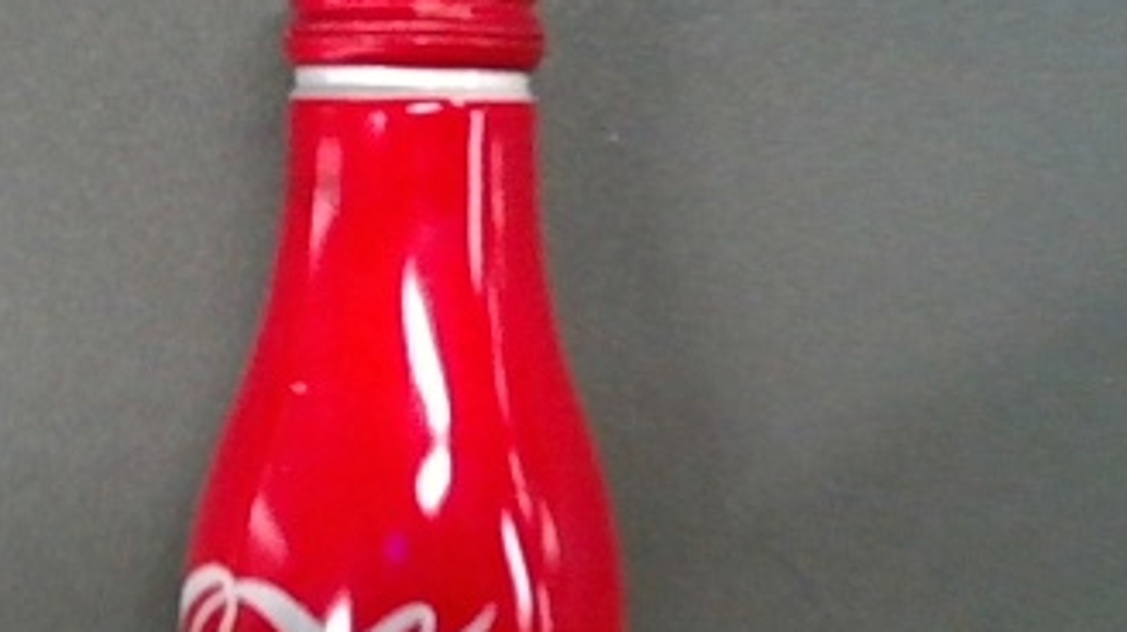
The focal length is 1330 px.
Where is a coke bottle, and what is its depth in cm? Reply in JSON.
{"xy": [400, 592], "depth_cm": 12.6}
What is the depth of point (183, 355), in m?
0.18
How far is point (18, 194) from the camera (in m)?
0.17
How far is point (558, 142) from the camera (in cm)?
17.0
